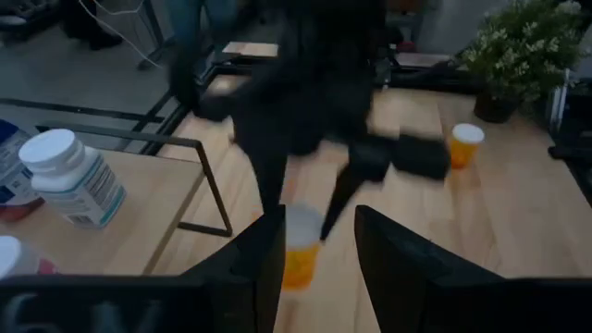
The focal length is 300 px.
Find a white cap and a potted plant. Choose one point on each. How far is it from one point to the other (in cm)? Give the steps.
White cap: at (467, 133), depth ≈ 47.8 cm
Potted plant: at (521, 54), depth ≈ 45.5 cm
Offset in the image plane ≈ 13.9 cm
Depth offset = 47.8 - 45.5 = 2.3 cm
Straight-line distance = √(offset in the image plane² + depth offset²) = √(13.9² + 2.3²) = 14.1 cm
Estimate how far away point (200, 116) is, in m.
0.23
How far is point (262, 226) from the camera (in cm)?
8.5
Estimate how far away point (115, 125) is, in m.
2.06
